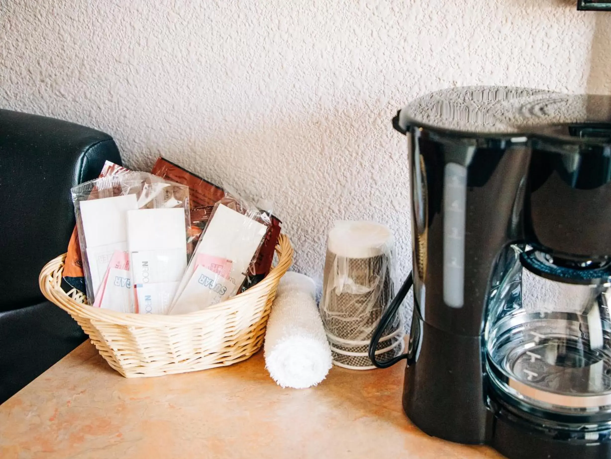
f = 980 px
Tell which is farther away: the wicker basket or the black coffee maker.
wicker basket
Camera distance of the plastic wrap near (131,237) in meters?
0.850
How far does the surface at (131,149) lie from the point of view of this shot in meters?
0.966
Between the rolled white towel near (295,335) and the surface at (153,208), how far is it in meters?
0.178
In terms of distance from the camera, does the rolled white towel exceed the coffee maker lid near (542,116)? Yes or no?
yes
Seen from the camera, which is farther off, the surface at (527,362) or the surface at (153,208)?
surface at (153,208)
